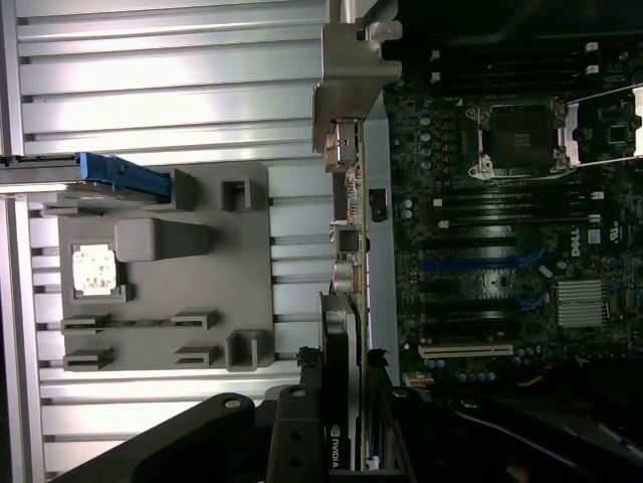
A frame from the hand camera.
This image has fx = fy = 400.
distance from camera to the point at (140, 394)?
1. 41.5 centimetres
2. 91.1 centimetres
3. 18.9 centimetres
1
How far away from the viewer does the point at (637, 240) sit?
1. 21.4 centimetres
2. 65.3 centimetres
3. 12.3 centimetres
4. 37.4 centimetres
4
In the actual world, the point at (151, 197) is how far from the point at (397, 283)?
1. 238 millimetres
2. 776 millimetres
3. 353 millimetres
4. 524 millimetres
1
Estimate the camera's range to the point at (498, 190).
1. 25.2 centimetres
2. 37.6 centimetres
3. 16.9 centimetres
2
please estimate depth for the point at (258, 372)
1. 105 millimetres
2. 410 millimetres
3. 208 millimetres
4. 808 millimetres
2
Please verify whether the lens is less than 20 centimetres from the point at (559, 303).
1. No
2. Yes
1
